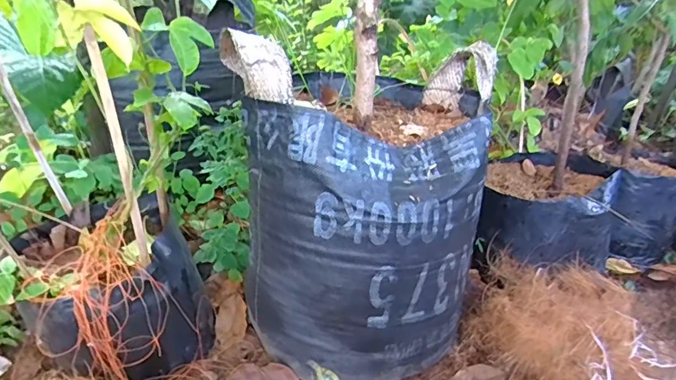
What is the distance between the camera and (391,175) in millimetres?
569

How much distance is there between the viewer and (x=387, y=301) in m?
0.581

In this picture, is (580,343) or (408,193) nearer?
(408,193)

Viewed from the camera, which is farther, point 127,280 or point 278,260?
point 278,260

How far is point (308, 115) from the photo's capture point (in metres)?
0.532

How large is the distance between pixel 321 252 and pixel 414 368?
0.254 m

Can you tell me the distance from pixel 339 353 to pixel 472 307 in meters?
0.295

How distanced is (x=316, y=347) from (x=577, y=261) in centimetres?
49.1

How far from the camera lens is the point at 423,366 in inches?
26.38

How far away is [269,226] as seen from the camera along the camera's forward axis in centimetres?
60.2

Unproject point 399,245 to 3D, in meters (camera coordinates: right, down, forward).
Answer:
(0.078, 0.071, 0.549)

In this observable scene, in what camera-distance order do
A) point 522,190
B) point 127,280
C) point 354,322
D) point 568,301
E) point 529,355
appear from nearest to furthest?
point 127,280, point 354,322, point 529,355, point 568,301, point 522,190

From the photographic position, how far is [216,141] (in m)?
0.842

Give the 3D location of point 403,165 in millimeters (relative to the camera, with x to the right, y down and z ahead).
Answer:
(88, -32, 583)

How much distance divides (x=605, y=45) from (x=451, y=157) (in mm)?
714

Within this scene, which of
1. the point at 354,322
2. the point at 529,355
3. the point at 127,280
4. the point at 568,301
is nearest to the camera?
the point at 127,280

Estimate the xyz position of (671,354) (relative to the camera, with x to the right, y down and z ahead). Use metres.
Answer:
(0.605, 0.298, 0.765)

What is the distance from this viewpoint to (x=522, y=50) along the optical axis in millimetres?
921

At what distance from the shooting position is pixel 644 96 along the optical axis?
197.2cm

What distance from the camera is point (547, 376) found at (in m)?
0.644

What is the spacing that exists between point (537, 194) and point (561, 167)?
0.070 metres

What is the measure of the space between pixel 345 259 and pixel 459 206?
16.6cm

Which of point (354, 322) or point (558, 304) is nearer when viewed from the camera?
point (354, 322)
